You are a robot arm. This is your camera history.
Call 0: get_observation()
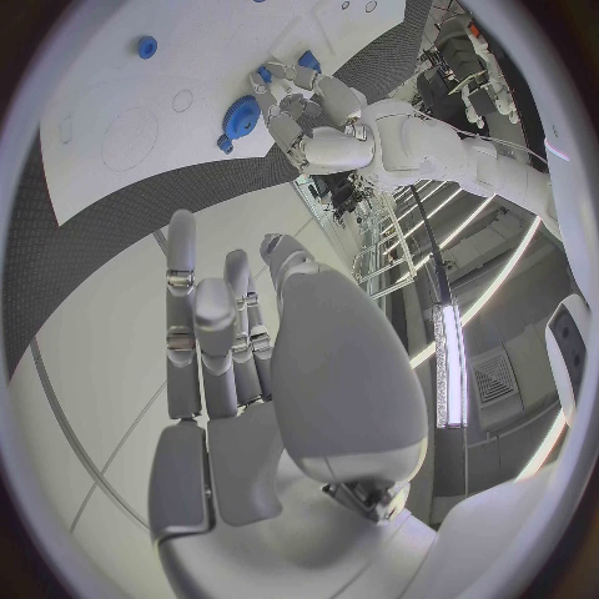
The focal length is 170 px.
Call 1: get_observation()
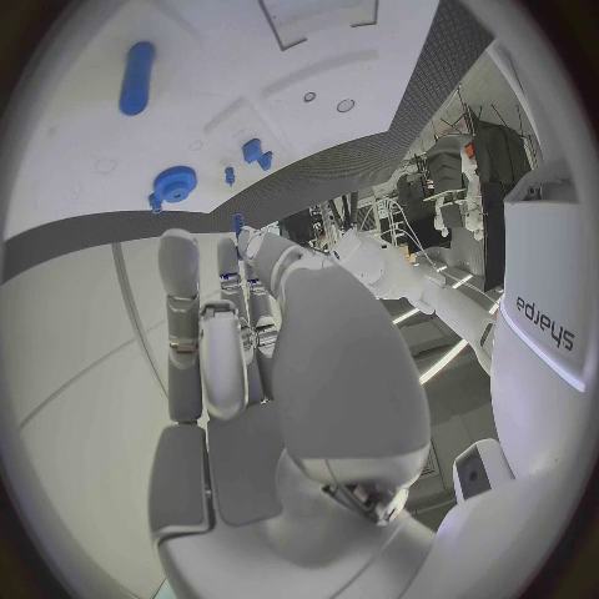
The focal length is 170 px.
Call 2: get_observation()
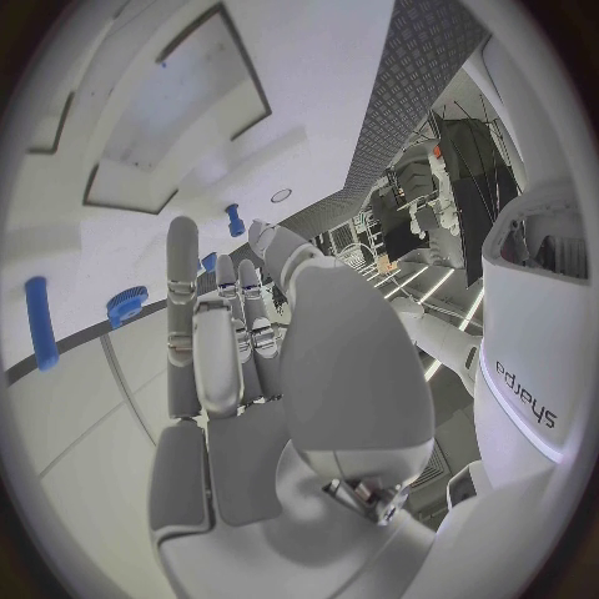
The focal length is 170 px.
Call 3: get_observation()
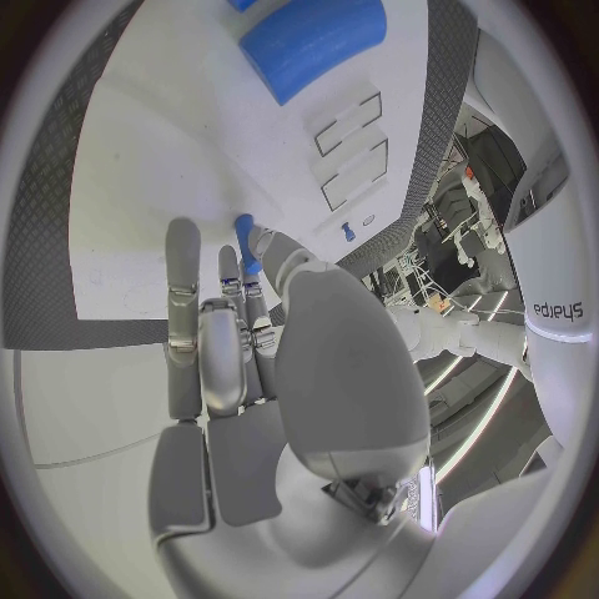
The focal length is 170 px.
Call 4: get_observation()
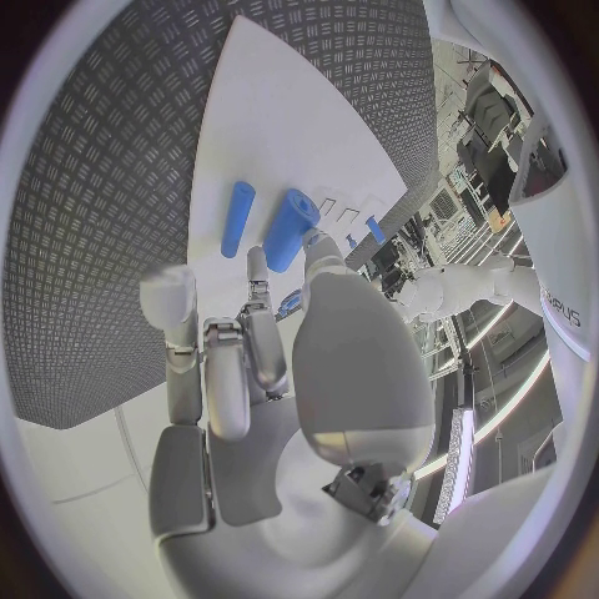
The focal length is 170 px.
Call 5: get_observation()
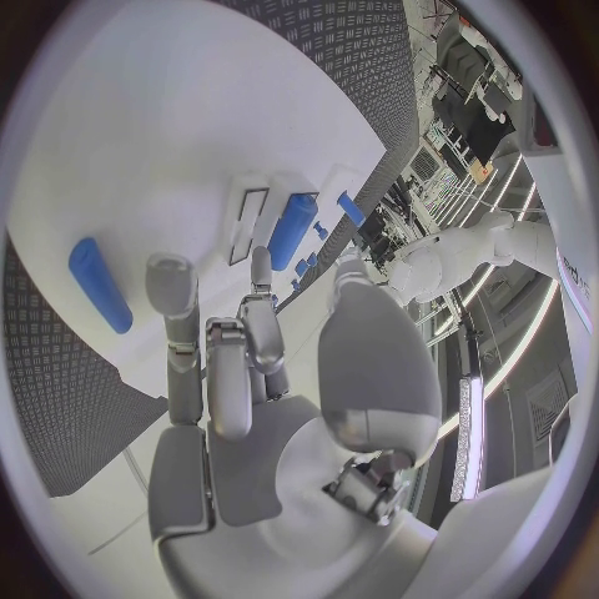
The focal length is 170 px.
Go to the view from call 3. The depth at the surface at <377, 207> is 225 millimeters.
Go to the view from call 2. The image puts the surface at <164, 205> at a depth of 62 millimeters.
